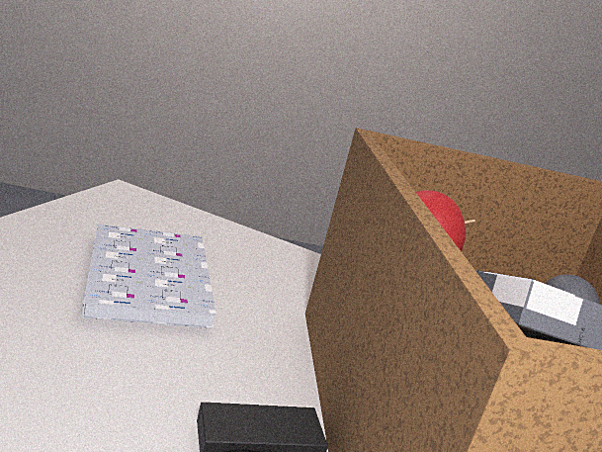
The book at (148, 278) sits deeper in the scene than the spot at (243, 411), by seventeen centimetres.
The spot at (359, 81) sits deeper in the scene than the spot at (555, 258), by two hundred twenty-two centimetres.
The spot at (332, 254) sits deeper in the scene than the box at (261, 431), by fifteen centimetres.
The spot at (314, 35) sits deeper in the scene than the spot at (382, 442), by two hundred forty-four centimetres.
Seen from the camera, the spot at (441, 166) lies at a depth of sixty-four centimetres.
